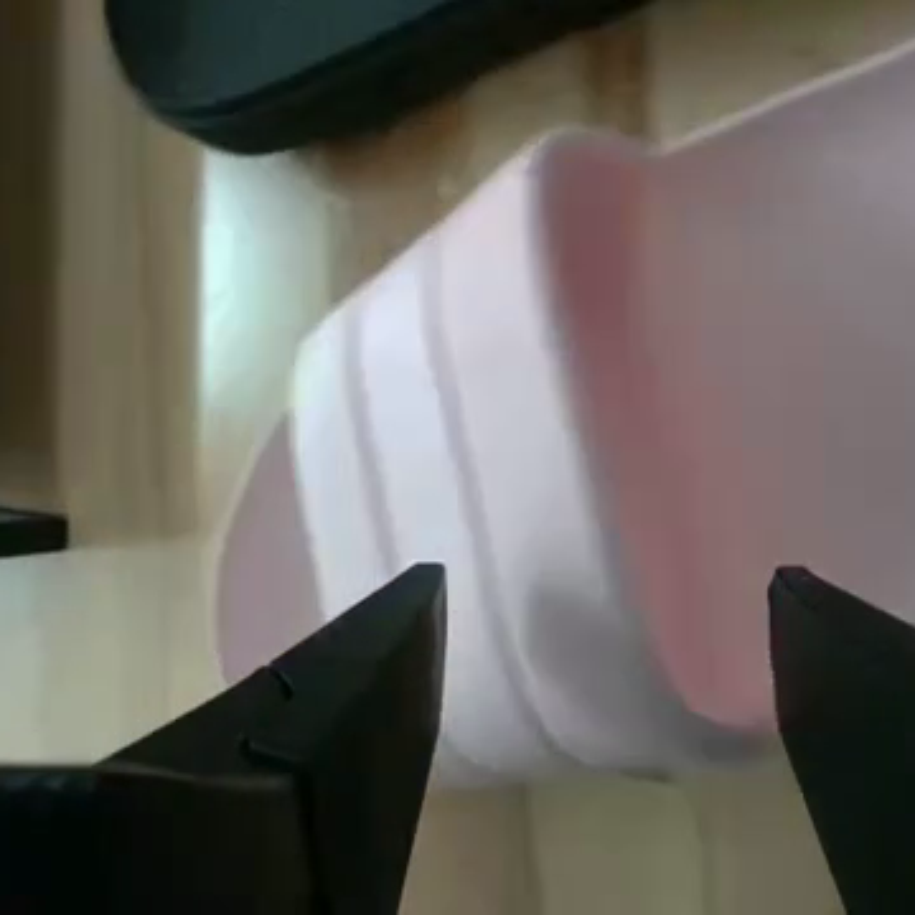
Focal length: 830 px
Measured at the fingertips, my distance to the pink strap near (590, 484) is 1.0 inches.
